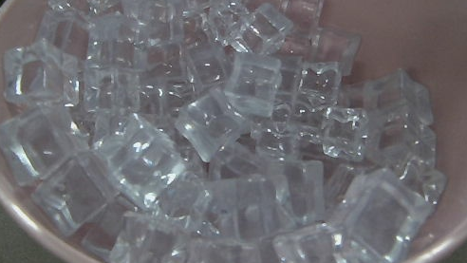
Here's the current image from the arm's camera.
Judging by the image, how wide do you think the ice near (65,204) is in centimeters? Just the number.
2.5
How far back from the lens is the ice near (65,204) in centimeters? Just the number.
14.6
